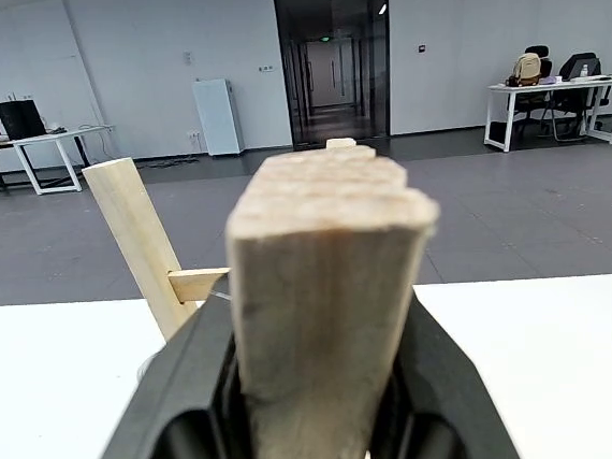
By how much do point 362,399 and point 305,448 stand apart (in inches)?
0.70

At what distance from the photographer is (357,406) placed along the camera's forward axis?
0.06m

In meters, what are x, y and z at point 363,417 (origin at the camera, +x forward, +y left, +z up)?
(0.061, -0.011, -0.036)

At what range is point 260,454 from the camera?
0.217 feet

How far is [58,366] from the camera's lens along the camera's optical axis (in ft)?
1.21

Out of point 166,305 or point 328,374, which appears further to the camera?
point 166,305

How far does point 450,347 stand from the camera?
0.206 feet

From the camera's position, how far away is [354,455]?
6.6cm

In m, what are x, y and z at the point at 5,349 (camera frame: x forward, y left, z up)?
(0.403, 0.366, -0.147)

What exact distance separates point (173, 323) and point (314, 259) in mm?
207

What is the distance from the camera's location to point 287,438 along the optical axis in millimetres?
64

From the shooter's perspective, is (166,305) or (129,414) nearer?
(129,414)

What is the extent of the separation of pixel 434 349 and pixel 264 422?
36 millimetres

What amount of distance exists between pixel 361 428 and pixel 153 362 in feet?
0.14

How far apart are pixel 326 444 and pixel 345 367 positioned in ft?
0.07

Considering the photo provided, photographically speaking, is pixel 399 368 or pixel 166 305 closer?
pixel 399 368

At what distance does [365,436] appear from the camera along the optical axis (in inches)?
2.50

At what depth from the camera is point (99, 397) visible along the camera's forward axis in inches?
12.66

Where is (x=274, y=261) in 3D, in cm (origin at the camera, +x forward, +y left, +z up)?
(5.0, 0.5, -0.5)

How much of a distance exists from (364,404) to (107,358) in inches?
15.87

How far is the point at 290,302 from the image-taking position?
53mm
